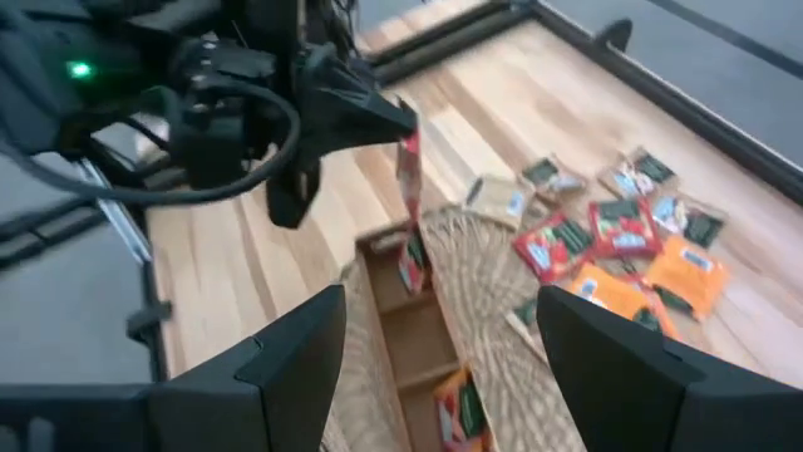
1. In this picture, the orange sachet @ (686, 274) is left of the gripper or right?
right
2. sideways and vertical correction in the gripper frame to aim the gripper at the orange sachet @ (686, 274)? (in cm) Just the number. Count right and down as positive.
(28.6, 13.8)
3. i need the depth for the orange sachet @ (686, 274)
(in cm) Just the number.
42.2
